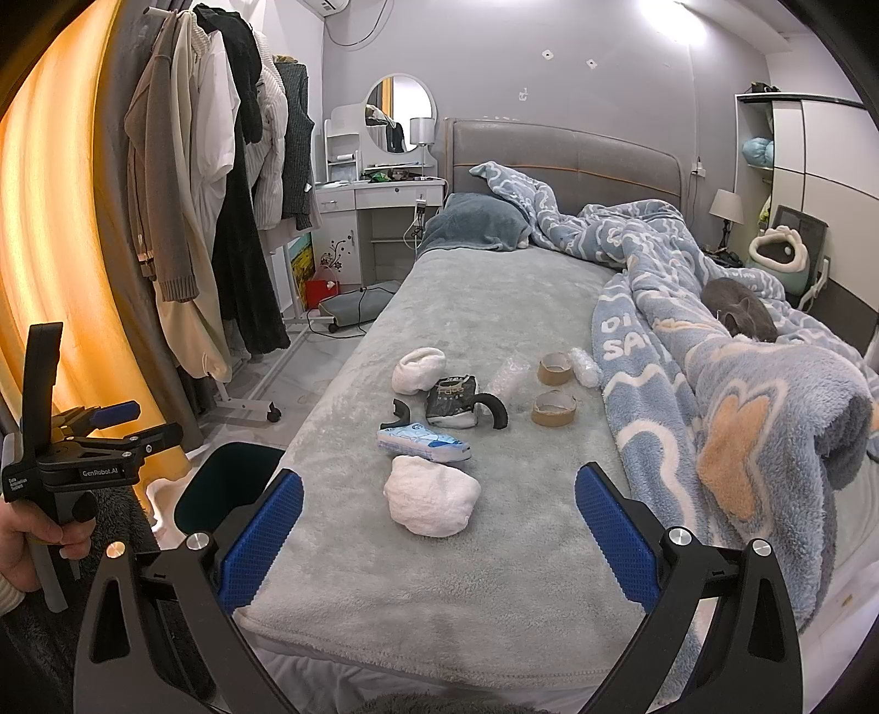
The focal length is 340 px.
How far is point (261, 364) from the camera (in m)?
1.268
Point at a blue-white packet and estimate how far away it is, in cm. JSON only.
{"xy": [423, 442], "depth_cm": 27.4}
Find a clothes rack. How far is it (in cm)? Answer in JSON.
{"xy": [220, 220], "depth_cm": 66.1}
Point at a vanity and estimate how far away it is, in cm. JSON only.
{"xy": [379, 193], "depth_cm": 161.5}
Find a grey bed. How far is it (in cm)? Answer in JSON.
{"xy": [473, 308], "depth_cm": 64.3}
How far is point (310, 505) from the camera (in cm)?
26.6
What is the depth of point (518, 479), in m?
0.291
